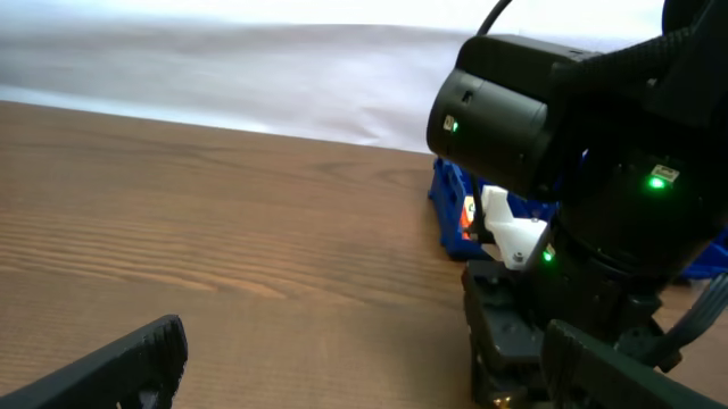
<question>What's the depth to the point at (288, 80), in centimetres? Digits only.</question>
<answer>55.6</answer>
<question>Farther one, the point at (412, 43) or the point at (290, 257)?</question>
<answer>point at (412, 43)</answer>
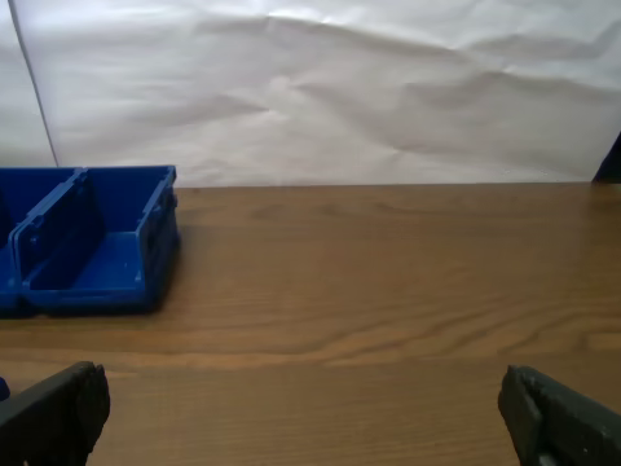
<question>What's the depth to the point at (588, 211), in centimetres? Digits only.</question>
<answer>56.9</answer>
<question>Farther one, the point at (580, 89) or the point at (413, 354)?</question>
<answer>point at (580, 89)</answer>
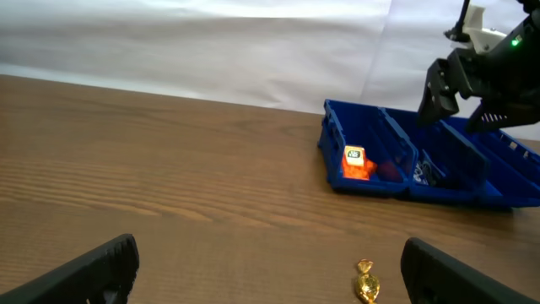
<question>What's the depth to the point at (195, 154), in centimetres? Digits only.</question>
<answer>43.5</answer>
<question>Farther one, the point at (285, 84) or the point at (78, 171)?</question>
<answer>point at (285, 84)</answer>
